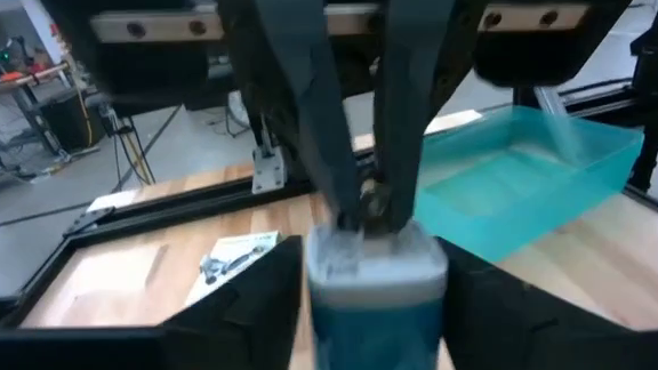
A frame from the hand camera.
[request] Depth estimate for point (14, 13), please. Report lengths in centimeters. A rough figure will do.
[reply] 371 centimeters.
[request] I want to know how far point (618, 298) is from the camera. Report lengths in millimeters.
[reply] 314 millimeters.
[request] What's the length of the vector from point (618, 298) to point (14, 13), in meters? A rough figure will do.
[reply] 5.15 meters.
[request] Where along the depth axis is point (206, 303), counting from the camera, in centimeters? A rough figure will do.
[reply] 7 centimeters.
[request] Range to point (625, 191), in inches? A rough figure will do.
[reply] 17 inches.
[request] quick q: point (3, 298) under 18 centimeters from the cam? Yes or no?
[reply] No.
